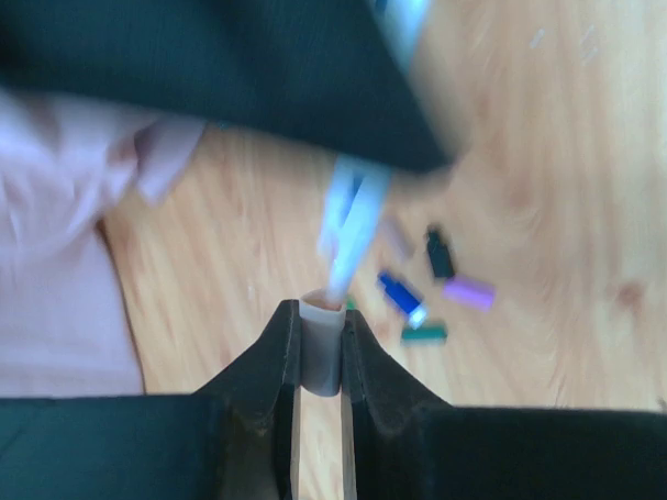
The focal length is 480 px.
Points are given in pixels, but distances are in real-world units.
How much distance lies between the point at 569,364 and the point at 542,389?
0.090 feet

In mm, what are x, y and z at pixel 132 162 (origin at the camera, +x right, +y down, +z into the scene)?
(-157, -68, 365)

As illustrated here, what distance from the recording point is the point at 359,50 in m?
0.083

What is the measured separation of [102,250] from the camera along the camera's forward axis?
0.491 metres

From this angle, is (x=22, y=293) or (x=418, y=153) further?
(x=22, y=293)

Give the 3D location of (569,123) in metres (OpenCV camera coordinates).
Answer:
(0.118, -0.063, 0.239)

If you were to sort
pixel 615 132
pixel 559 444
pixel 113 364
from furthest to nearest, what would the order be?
pixel 113 364
pixel 615 132
pixel 559 444

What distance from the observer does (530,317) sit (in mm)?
289

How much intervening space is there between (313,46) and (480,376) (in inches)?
11.40

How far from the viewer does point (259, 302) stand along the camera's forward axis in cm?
41.0

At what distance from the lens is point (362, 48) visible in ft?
0.272

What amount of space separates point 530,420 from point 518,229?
25.6cm

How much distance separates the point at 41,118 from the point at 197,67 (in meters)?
0.229

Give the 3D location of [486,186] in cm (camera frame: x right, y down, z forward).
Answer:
(8.7, -3.6, 27.2)

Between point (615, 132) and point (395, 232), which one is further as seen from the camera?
point (395, 232)

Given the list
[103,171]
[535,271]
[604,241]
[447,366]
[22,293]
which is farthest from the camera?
[22,293]

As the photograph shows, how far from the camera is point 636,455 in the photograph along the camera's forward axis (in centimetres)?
3.2

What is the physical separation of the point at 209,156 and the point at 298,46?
1.018ft

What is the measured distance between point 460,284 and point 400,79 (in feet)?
0.744

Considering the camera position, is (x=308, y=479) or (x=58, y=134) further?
(x=308, y=479)

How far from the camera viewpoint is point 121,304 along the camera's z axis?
52.3 centimetres

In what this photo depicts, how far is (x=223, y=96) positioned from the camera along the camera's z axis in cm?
8.3

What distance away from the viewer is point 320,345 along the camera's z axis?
12.3cm
